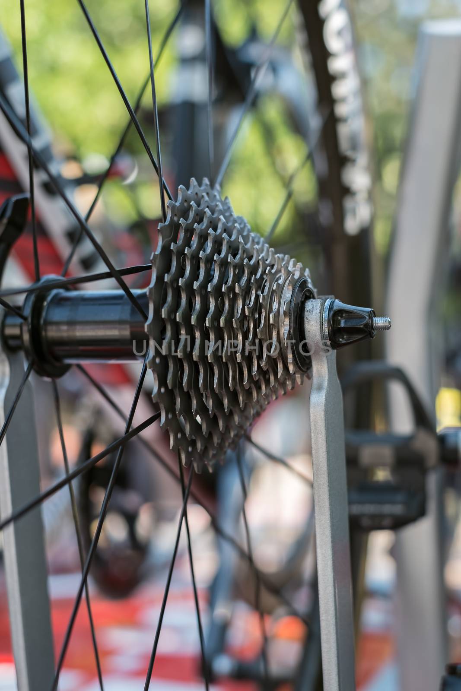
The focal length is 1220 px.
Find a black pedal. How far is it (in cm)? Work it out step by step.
Location: (388, 459)
Endpoints: (386, 362), (389, 528)
Apparent size = sqrt((389 - 386)**2 + (528 - 362)**2) = 166 px
Actual size ~ 9.6 cm
Depth = focal length * actual size / apparent size = 1220 * 9.6 / 166 = 70.6 cm
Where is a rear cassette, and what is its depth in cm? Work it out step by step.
Location: (216, 324)
Endpoints: (210, 467), (216, 189)
Apparent size = sqrt((216 - 210)**2 + (467 - 189)**2) = 278 px
Actual size ~ 10.7 cm
Depth = focal length * actual size / apparent size = 1220 * 10.7 / 278 = 47.0 cm
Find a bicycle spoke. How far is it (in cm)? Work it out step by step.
Location: (199, 502)
Endpoints: (79, 365), (305, 622)
Apparent size = sqrt((305 - 79)**2 + (622 - 365)**2) = 342 px
Actual size ~ 16.0 cm
Depth = focal length * actual size / apparent size = 1220 * 16.0 / 342 = 57.1 cm
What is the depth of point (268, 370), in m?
0.486
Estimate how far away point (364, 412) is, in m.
0.869
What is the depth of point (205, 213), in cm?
47.8
